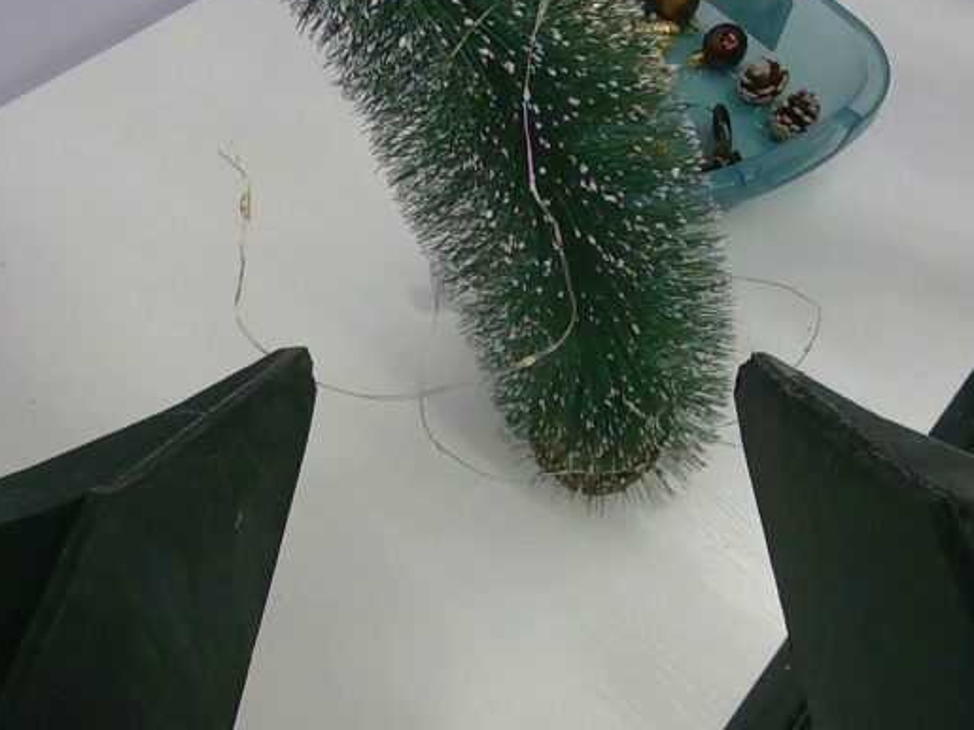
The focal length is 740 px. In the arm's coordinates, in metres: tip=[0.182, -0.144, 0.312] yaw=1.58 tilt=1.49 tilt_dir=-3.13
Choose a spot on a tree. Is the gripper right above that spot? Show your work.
Tree: at (532, 139)
Going straight down, the gripper lands at: (536, 636)
Gap right in the picture: about 0.004 m
Gap up in the picture: about 0.072 m
Picture right, in the arm's axes = (cos(yaw), sin(yaw)) = (cos(1.58), sin(1.58)) = (-0.009, 1.000)
Picture up, in the arm's axes = (-sin(yaw), cos(yaw)) = (-1.000, -0.009)
Move = gap right * picture right + gap up * picture up = 0.004 * (-0.009, 1.000) + 0.072 * (-1.000, -0.009) = (-0.072, 0.003) m
Goal = tip + move = (0.182, -0.144) + (-0.072, 0.003) = (0.110, -0.141) m
Length of the move = sqrt((-0.072)^2 + 0.003^2) = 0.072 m
Lined up (within 0.02 m)? 0.072 >= 0.02, so no
